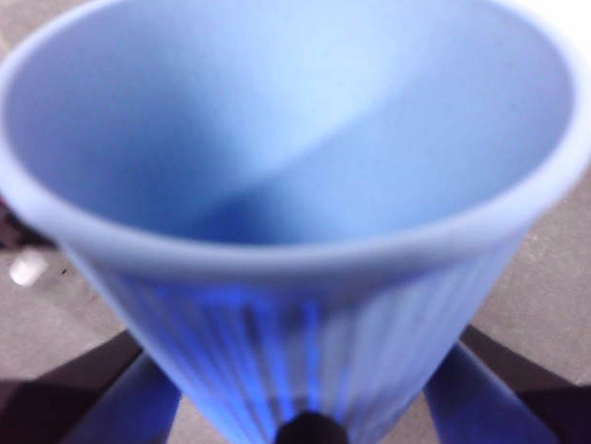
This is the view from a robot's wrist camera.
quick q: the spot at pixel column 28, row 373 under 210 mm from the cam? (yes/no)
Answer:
No.
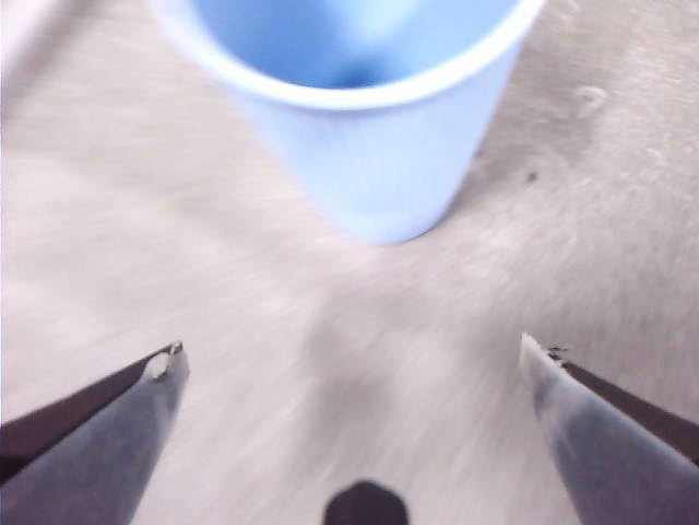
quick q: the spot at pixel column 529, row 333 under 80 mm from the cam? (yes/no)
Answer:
No.
